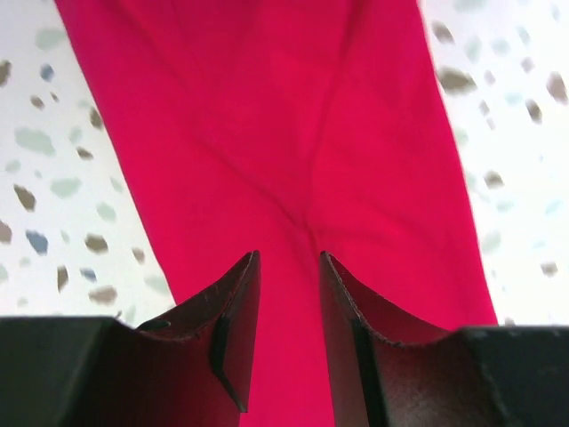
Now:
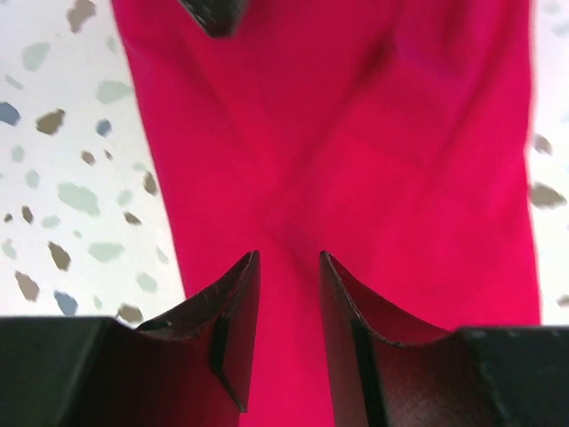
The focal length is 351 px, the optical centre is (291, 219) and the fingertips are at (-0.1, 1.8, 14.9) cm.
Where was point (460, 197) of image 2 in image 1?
[374, 89]
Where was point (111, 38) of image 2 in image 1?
out of view
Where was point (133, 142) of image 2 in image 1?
[75, 82]
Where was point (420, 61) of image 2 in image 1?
out of view
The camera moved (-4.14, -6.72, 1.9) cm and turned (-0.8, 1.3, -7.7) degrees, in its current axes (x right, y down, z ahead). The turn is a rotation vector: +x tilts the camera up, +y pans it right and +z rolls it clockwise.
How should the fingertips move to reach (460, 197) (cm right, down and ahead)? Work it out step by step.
In image 1: (374, 89)
Lens distortion: small
With the camera's turn undone = (374, 89) rotated by (0.8, -1.3, 7.7) degrees = (383, 96)
Shift in y = 96 - 197 = -101 px
Pixels from centre = 96 - 219 = -123 px
Depth = (focal length * move down - pixels from centre * move ahead) / shift = (351 * (-6.72) - (-123) * 1.9) / (-101) = (-2358.72 - (-233.7)) / (-101) = -2125.02 / (-101) = 21.0 cm
Right of the camera = (x - centre x) * depth / focal length = (460 - 291) * 21.0 / 351 = 10.1 cm
Down from the camera = (y - centre y) * depth / focal length = (197 - 219) * 21.0 / 351 = -1.3 cm
Offset = (right, down, depth) - fingertips = (10.1, -1.3, 21.0) - (-0.1, 1.8, 14.9) = (10.2, -3.1, 6.1) cm
Between the fingers? no
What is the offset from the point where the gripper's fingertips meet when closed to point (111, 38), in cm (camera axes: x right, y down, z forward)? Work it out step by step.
In image 1: out of view, so can't triangulate
Depth: about 19.5 cm
Right of the camera: about -10.2 cm
Down from the camera: about -10.2 cm
Offset = (right, down, depth) - fingertips = (-10.2, -10.2, 19.5) - (-0.1, 1.8, 14.9) = (-10.1, -12.0, 4.6) cm
Between the fingers? no
